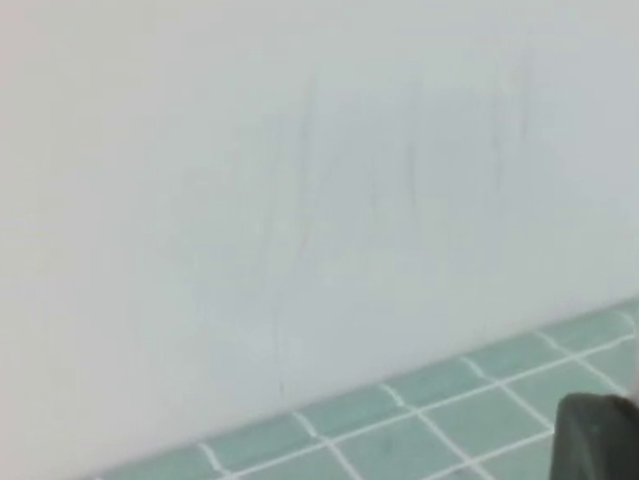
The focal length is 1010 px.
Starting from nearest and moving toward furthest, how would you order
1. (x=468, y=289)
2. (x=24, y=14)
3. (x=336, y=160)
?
1. (x=24, y=14)
2. (x=336, y=160)
3. (x=468, y=289)

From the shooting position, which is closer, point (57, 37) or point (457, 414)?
point (57, 37)

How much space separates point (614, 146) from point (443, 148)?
0.112 metres

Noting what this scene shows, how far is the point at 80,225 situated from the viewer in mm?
406

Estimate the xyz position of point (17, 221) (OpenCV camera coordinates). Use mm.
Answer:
(-117, -7, 393)

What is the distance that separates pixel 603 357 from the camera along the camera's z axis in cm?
53.2

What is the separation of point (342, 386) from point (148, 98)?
186 millimetres

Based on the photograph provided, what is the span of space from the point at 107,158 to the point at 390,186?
0.138 meters

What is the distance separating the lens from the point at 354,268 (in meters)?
0.482

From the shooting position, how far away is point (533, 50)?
0.483m

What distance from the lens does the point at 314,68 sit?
429 millimetres

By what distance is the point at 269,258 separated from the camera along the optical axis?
456mm

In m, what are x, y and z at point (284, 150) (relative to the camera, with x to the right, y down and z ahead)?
(-0.015, -0.039, 0.438)

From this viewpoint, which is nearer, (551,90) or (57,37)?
(57,37)

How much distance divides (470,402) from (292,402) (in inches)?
3.45

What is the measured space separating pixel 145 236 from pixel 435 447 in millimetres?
165

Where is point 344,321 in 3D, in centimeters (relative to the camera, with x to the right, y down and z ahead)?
(1.2, 4.0, 49.1)

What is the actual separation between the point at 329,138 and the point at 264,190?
0.037m

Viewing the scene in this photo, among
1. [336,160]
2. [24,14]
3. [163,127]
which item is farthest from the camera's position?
[336,160]

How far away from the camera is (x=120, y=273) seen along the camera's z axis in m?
0.423

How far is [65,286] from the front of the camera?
0.413 meters

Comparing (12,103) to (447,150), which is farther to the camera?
(447,150)

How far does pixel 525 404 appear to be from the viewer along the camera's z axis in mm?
493
